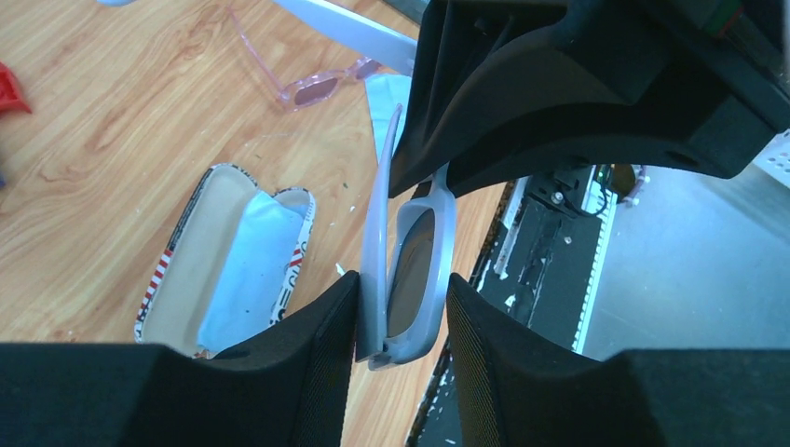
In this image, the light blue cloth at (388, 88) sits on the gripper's left.
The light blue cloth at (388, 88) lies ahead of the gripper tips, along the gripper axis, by 13.3 inches.
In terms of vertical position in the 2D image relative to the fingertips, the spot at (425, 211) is further up.
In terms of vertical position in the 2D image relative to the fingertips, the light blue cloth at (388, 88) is further up.
